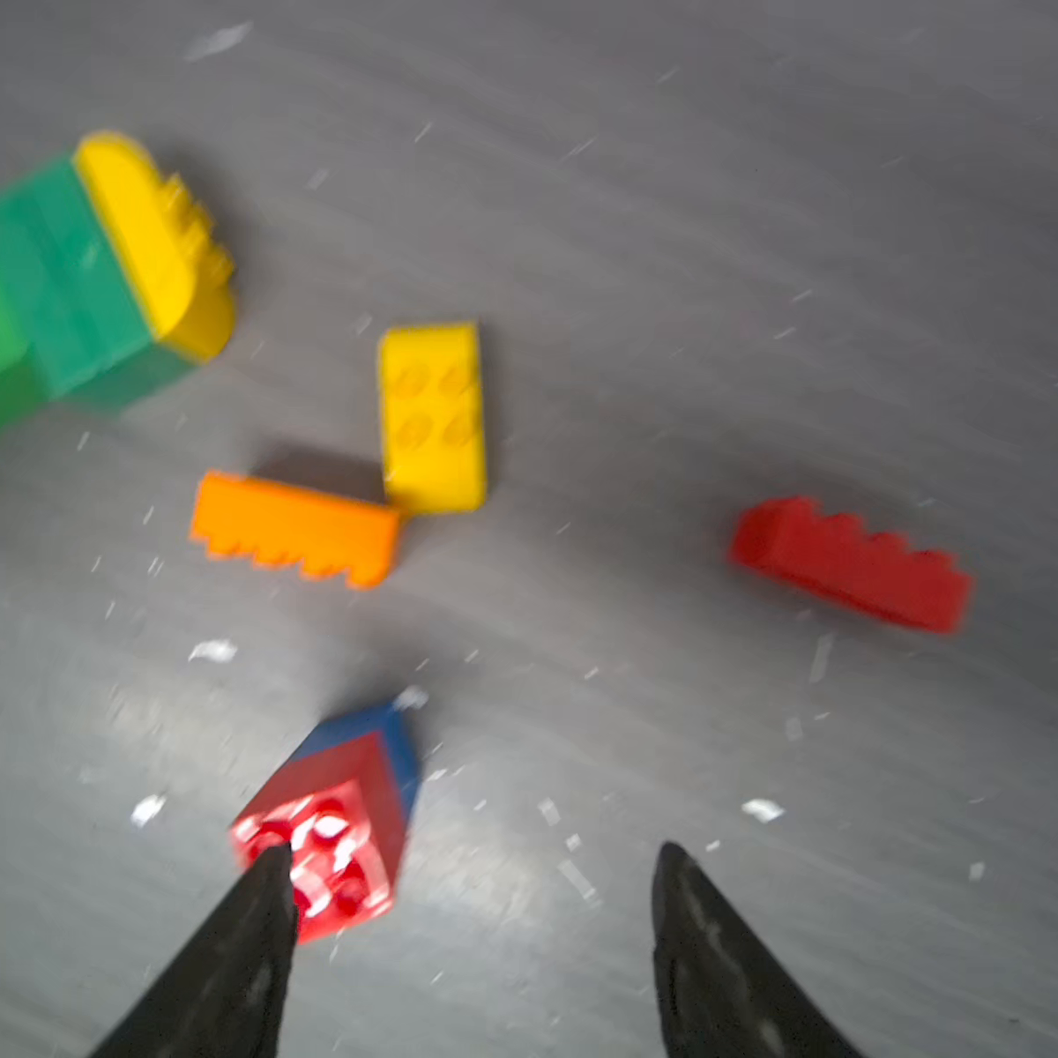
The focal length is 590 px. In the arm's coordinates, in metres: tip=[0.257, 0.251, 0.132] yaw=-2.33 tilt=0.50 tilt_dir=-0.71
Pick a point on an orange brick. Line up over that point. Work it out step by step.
Orange brick: at (295, 527)
Where the gripper would land: (497, 695)
Error right in the image ~ -0.064 m
Error up in the image ~ 0.055 m
Image right, in the arm's axes = (cos(yaw), sin(yaw)) = (cos(-2.33), sin(-2.33)) = (-0.688, -0.725)
Image up, in the arm's axes = (-sin(yaw), cos(yaw)) = (0.725, -0.688)
Move = error right * image right + error up * image up = -0.064 * (-0.688, -0.725) + 0.055 * (0.725, -0.688) = (0.084, 0.009) m
Goal = tip + move = (0.257, 0.251) + (0.084, 0.009) = (0.341, 0.260) m
Length of the move = sqrt(0.084**2 + 0.009**2) = 0.084 m
Lined up before the move (within 0.02 m)? 0.084 >= 0.02, so no
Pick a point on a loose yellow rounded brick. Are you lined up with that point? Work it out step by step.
Loose yellow rounded brick: at (432, 413)
Where the gripper would land: (497, 695)
Error right in the image ~ -0.022 m
Error up in the image ~ 0.092 m
Image right, in the arm's axes = (cos(yaw), sin(yaw)) = (cos(-2.33), sin(-2.33)) = (-0.688, -0.725)
Image up, in the arm's axes = (-sin(yaw), cos(yaw)) = (0.725, -0.688)
Move = error right * image right + error up * image up = -0.022 * (-0.688, -0.725) + 0.092 * (0.725, -0.688) = (0.082, -0.047) m
Goal = tip + move = (0.257, 0.251) + (0.082, -0.047) = (0.339, 0.204) m
Length of the move = sqrt(0.082**2 + (-0.047)**2) = 0.095 m
Lined up (within 0.02 m)? 0.095 >= 0.02, so no
